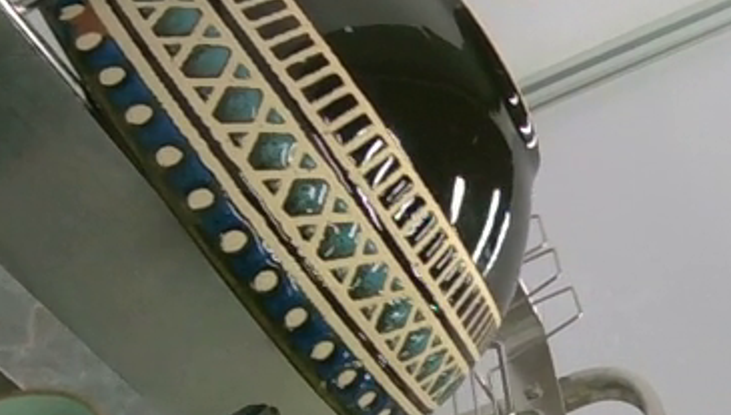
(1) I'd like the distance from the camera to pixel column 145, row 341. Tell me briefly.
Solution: Estimated at 0.158 meters.
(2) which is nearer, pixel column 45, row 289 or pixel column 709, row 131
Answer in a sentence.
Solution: Pixel column 45, row 289 is closer.
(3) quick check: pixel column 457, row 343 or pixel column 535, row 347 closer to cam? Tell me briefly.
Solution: Going with pixel column 457, row 343.
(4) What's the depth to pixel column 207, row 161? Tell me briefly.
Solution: 0.131 meters.
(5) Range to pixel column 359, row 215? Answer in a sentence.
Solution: The depth is 0.135 meters.
